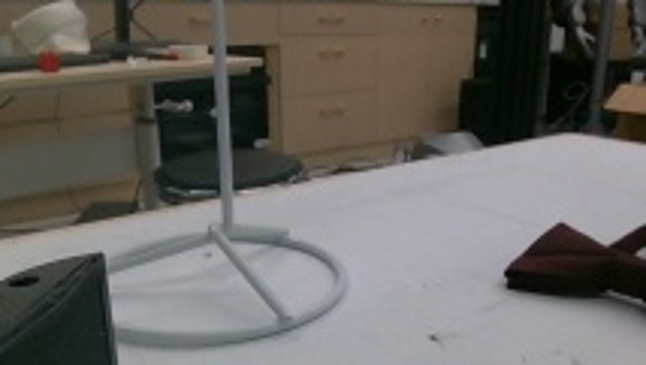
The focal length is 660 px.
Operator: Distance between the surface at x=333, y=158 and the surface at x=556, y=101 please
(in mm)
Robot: around 1390 mm
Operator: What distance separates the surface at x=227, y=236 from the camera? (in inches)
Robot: around 14.2 in
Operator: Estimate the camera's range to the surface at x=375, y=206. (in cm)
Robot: around 46.9 cm
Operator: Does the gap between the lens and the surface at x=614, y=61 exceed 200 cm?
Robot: yes
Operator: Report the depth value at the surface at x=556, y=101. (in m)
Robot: around 3.696 m
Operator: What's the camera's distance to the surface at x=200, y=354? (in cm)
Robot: around 26.8 cm
